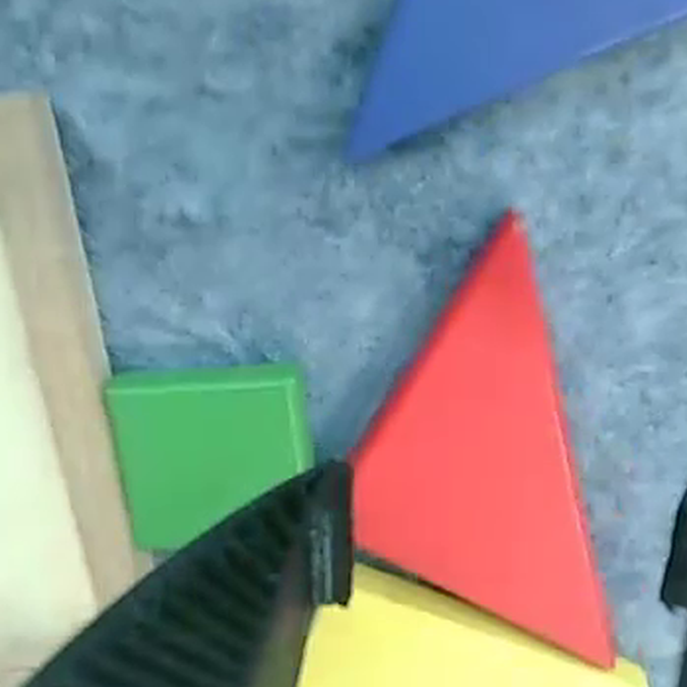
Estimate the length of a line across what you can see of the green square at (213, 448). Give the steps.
Actual size ≈ 3.6 cm
Opposite edges: (118, 467), (309, 431)
Apparent size = √((309 - 118)² + (467 - 431)²) = 194 px
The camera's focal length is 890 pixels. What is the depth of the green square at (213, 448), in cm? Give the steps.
Depth = focal length · actual size / apparent size = 890 · 3.6 / 194 = 16.5 cm
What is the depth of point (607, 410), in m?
0.163
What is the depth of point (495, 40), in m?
0.134
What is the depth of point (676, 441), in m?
0.165
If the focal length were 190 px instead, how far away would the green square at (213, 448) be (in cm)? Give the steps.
Depth = focal length · actual size / apparent size = 190 · 3.6 / 194 = 3.5 cm
